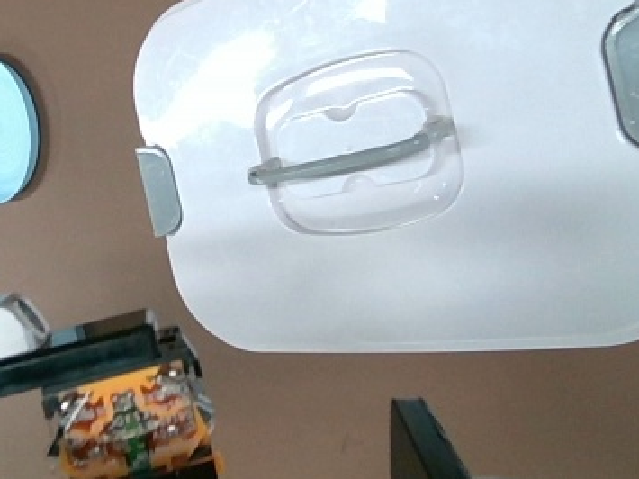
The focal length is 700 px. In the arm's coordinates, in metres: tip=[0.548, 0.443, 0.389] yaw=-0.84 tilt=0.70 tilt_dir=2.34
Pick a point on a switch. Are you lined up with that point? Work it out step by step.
Switch: pixel (134, 420)
Spot straight below the gripper: (184, 413)
Gap right in the picture ≈ -0.008 m
Gap up in the picture ≈ -0.001 m
Picture right, in the arm's axes = (cos(yaw), sin(yaw)) = (cos(-0.84), sin(-0.84)) = (0.667, -0.745)
Picture up, in the arm's axes = (-sin(yaw), cos(yaw)) = (0.745, 0.667)
Move = gap right * picture right + gap up * picture up = -0.008 * (0.667, -0.745) + (-0.001) * (0.745, 0.667) = (-0.006, 0.005) m
Goal = tip + move = (0.548, 0.443) + (-0.006, 0.005) = (0.542, 0.448) m
Distance to move = sqrt((-0.006)^2 + 0.005^2) = 0.008 m
Lined up (within 0.02 m)? 0.008 < 0.02, so yes
